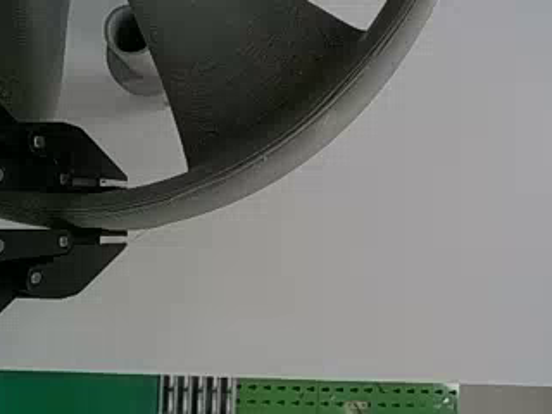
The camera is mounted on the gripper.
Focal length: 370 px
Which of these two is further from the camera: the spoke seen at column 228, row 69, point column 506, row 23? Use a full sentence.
In terms of distance to the camera, between the spoke seen at column 228, row 69 and point column 506, row 23 the larger belongs to point column 506, row 23.
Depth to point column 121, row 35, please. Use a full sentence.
Point column 121, row 35 sits 26.8 cm from the camera.
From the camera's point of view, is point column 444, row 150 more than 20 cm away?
yes
